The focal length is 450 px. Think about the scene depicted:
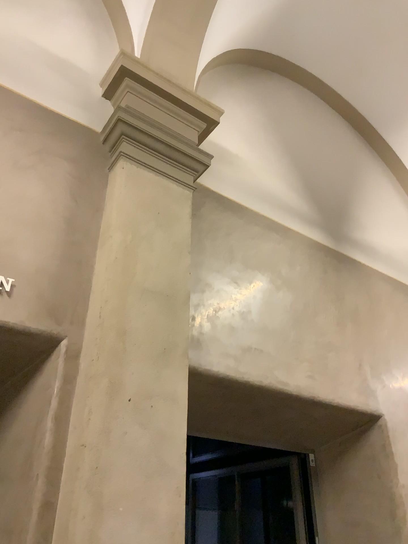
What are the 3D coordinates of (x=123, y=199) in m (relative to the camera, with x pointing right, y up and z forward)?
(-0.47, 0.39, 2.67)

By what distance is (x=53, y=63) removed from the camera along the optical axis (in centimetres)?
310

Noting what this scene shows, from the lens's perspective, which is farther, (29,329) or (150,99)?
(150,99)

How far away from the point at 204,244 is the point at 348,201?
2.31m

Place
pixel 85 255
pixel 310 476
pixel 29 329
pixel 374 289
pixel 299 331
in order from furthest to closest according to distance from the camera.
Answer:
pixel 374 289, pixel 310 476, pixel 299 331, pixel 85 255, pixel 29 329

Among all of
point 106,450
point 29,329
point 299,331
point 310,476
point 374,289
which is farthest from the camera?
point 374,289

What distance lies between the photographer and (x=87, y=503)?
1.85 m

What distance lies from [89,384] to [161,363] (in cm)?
38

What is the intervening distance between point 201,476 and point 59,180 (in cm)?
322

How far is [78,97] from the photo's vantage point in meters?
3.09

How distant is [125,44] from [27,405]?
112 inches

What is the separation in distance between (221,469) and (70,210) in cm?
296

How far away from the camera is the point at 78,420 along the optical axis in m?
2.06

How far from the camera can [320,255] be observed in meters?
4.03

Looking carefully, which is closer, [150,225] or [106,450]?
[106,450]

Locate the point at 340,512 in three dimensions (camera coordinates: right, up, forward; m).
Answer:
(1.03, -1.85, 3.41)

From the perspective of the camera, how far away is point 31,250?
7.76ft

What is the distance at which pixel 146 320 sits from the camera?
240cm

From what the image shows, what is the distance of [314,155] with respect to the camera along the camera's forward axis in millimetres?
4793

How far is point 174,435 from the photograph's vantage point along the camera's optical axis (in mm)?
2180

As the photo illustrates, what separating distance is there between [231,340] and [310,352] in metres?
0.74

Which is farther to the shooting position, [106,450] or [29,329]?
[29,329]

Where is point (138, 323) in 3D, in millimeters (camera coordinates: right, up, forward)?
(-337, -293, 2350)
